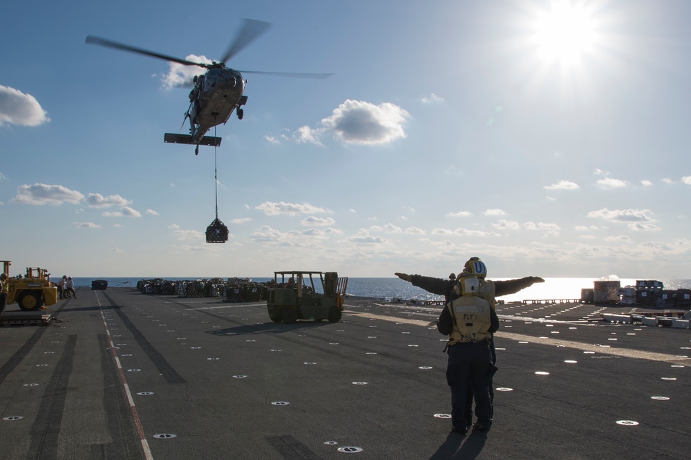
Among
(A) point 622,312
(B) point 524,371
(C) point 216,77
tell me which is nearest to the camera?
(B) point 524,371

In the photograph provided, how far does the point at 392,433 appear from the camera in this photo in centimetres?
702

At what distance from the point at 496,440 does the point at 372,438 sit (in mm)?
1513

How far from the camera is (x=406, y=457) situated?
607cm

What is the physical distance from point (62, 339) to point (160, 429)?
1301 centimetres

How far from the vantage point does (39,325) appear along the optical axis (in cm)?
2258

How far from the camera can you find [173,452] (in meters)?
6.23

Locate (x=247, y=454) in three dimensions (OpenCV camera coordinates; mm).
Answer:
(-1096, 2509, 6172)

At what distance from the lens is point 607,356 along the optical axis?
533 inches

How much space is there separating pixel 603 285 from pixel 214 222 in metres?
32.9

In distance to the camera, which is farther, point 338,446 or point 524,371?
point 524,371

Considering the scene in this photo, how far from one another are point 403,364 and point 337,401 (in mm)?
3933

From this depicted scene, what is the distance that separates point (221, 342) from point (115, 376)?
5.96 metres

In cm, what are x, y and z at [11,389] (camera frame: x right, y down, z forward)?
(-601, 286, 990)

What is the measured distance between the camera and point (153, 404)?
8.67 m

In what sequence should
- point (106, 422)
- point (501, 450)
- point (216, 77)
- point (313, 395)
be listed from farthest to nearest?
point (216, 77), point (313, 395), point (106, 422), point (501, 450)

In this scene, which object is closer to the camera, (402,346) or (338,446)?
(338,446)

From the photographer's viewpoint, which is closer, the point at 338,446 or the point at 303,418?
the point at 338,446

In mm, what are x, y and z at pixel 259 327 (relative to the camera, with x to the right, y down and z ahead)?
(-3476, 3937, 22250)

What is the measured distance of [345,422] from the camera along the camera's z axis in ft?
24.9

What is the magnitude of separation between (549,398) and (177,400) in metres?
6.07

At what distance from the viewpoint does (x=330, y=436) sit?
6.91 meters

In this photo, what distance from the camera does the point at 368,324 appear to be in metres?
24.0
